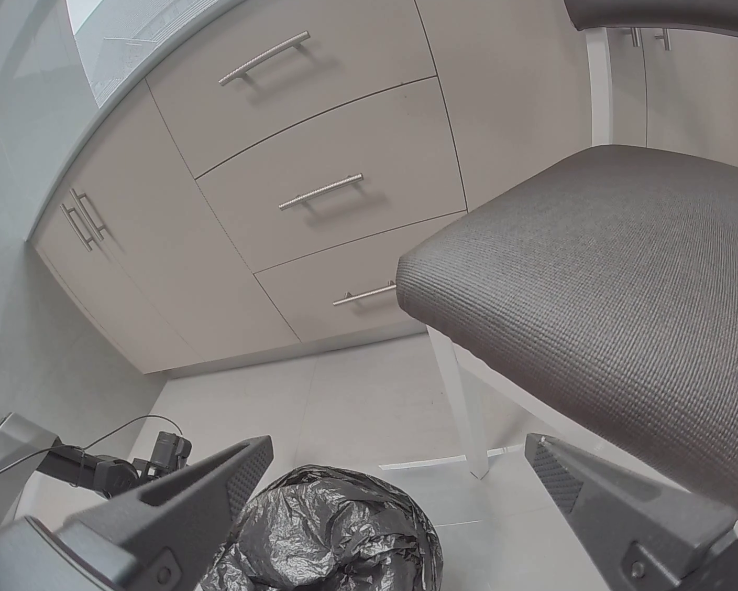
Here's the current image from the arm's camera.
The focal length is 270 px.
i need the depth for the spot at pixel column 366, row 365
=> 70.4 cm
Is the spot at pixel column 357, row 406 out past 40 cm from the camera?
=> Yes
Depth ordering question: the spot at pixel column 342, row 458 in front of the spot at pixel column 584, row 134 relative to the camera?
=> No
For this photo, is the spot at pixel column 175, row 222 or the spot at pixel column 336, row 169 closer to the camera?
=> The spot at pixel column 336, row 169
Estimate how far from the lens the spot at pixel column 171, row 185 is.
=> 44.4 cm
